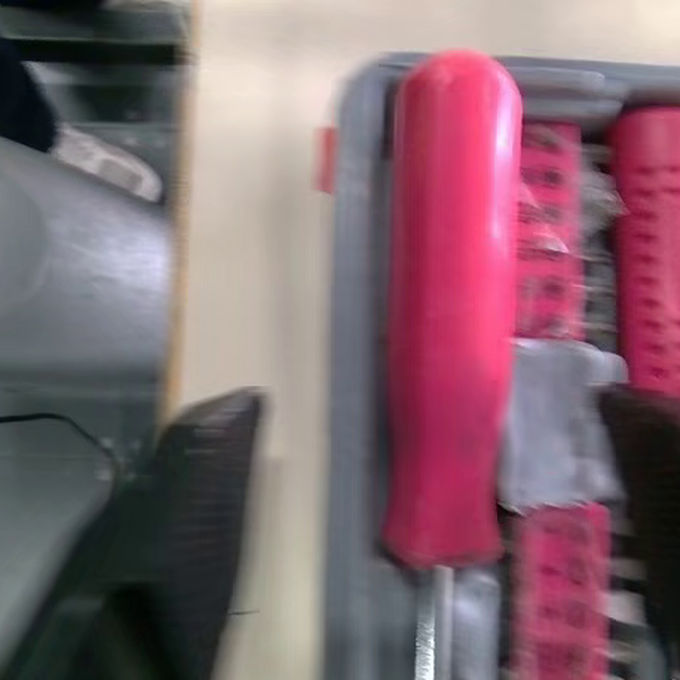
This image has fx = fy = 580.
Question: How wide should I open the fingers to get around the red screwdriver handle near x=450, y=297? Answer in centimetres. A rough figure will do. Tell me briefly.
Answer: Side to side, the width of the red screwdriver handle near x=450, y=297 is about 2 centimetres.

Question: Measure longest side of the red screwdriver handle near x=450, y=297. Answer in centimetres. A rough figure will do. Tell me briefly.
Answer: The length of the red screwdriver handle near x=450, y=297 is about 10 centimetres.

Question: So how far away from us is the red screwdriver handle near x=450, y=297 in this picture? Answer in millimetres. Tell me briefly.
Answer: In this image, the depth of the red screwdriver handle near x=450, y=297 is roughly 104 millimetres.

